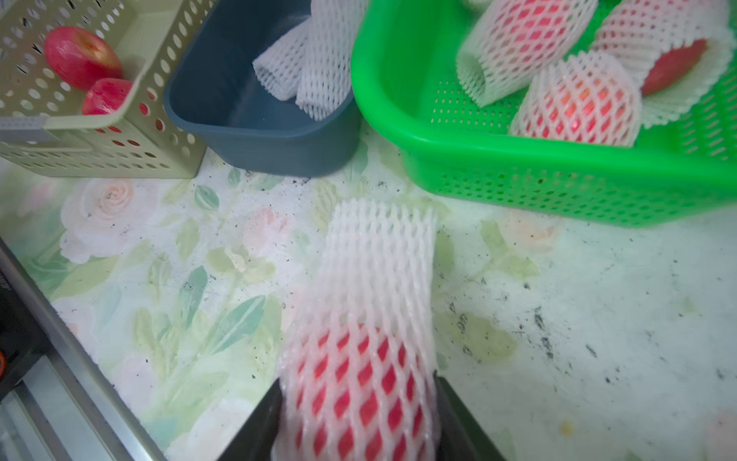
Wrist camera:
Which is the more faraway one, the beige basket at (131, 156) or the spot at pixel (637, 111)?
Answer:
beige basket at (131, 156)
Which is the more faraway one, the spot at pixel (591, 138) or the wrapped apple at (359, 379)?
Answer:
spot at pixel (591, 138)
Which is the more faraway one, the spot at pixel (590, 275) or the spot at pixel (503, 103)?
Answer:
spot at pixel (503, 103)
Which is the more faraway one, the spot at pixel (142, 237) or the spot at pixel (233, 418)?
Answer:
spot at pixel (142, 237)
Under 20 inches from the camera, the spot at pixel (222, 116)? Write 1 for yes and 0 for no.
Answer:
1
